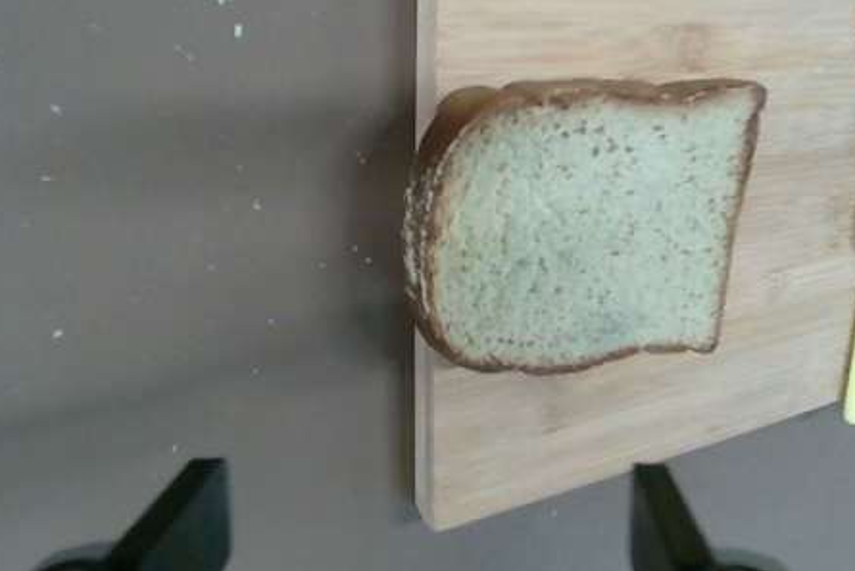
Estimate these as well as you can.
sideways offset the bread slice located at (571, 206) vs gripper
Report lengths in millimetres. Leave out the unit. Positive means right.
+42
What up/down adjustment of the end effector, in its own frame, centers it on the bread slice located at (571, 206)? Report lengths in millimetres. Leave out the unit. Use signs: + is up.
+51
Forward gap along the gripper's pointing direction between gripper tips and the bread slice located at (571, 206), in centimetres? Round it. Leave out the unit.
11
